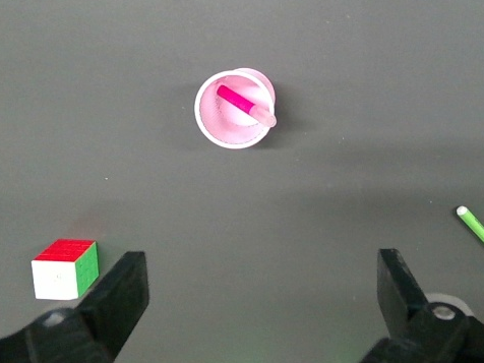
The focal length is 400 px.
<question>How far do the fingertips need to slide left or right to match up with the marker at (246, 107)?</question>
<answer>It comes to 1.6 in to the left.</answer>
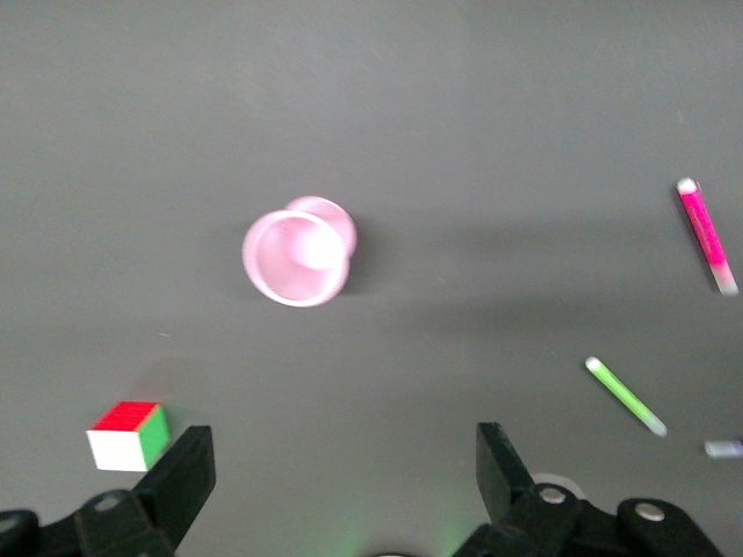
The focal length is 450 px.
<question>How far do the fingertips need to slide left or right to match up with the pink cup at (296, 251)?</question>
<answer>It comes to 3.0 in to the left.</answer>
